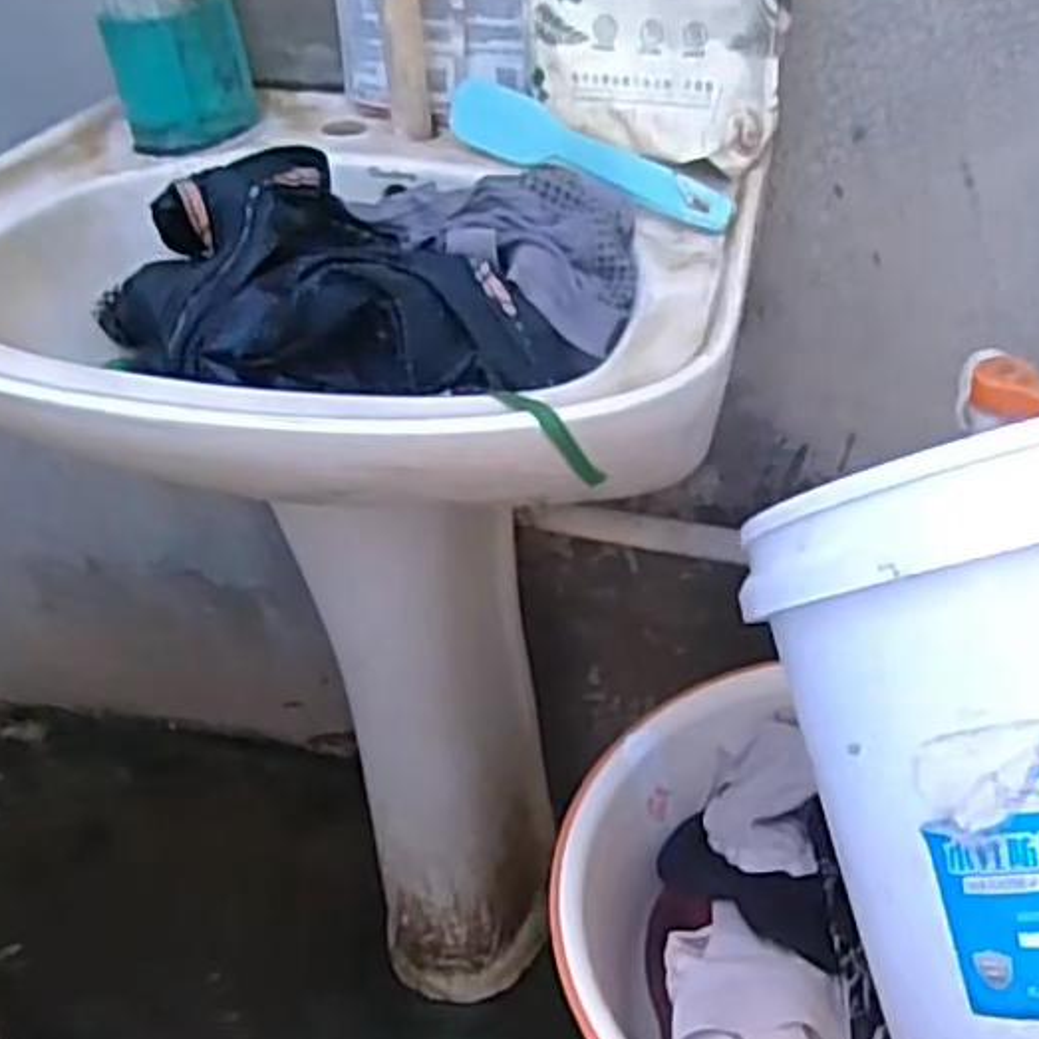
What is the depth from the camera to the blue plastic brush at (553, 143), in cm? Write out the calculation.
Edges: (451, 106), (735, 211)
Actual span parallel to the image plane ~ 17.6 cm
Span in pixels = sqrt((735 - 451)**2 + (211 - 106)**2) = 303 px
Focal length ~ 1140 px
Depth = focal length * actual span / span in pixels = 1140 * 17.6 / 303 = 66.2 cm
